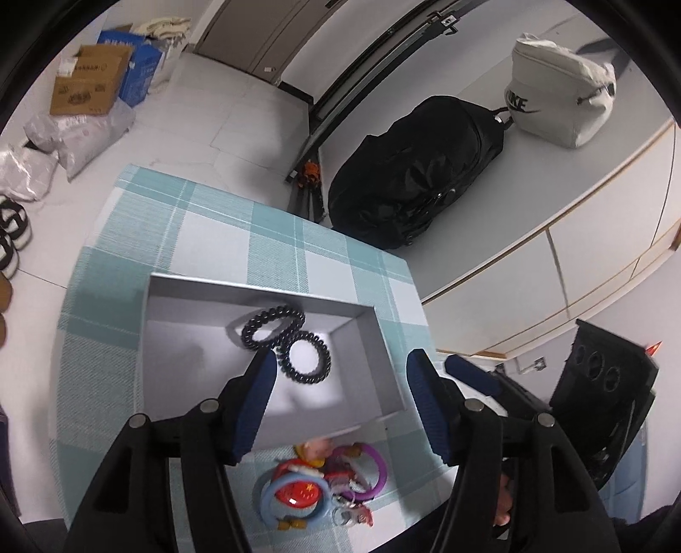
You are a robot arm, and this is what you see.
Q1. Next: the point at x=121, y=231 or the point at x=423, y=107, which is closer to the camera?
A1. the point at x=121, y=231

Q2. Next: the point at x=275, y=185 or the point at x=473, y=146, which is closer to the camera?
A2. the point at x=473, y=146

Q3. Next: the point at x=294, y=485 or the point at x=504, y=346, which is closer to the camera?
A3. the point at x=294, y=485

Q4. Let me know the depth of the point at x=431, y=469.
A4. 24.6 cm

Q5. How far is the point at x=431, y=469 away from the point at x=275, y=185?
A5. 110.1 cm

